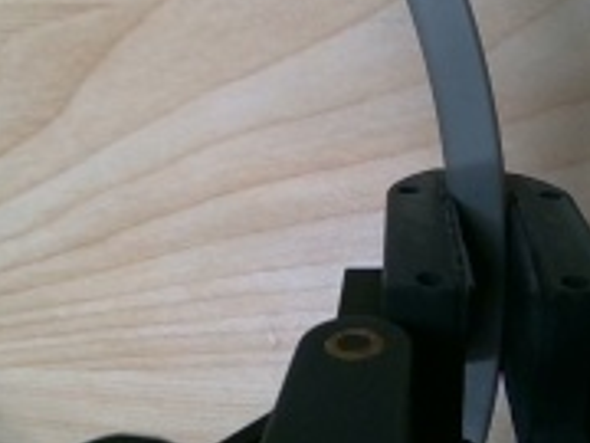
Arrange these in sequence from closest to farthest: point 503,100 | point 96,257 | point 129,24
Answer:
point 503,100 < point 129,24 < point 96,257

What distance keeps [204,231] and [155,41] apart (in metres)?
0.043

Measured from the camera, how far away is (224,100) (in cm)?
15.5

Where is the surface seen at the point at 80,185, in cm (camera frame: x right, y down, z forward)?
(-5.1, -0.9, 18.3)

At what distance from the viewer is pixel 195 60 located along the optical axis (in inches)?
6.16

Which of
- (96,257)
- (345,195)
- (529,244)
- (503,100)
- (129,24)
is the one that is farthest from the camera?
(96,257)

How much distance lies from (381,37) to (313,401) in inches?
3.42

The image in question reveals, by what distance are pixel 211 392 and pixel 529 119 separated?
99mm

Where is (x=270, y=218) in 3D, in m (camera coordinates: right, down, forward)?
(-0.005, -0.001, 0.155)

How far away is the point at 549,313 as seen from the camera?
6.9 cm

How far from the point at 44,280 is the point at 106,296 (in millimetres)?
21

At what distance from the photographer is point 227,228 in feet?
0.530

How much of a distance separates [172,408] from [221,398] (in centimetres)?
1.6

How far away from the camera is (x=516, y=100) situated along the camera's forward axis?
0.397ft

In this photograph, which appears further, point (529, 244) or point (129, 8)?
point (129, 8)

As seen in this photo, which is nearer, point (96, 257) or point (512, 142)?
point (512, 142)

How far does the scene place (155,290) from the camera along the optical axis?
0.581ft

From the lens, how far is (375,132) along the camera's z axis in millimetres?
137

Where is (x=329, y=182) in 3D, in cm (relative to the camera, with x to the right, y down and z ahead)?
(0.7, -0.8, 14.5)

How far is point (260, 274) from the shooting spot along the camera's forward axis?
159mm

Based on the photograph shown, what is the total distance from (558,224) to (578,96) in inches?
1.73

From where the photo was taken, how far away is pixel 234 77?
0.499 feet

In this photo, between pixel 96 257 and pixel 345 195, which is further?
pixel 96 257
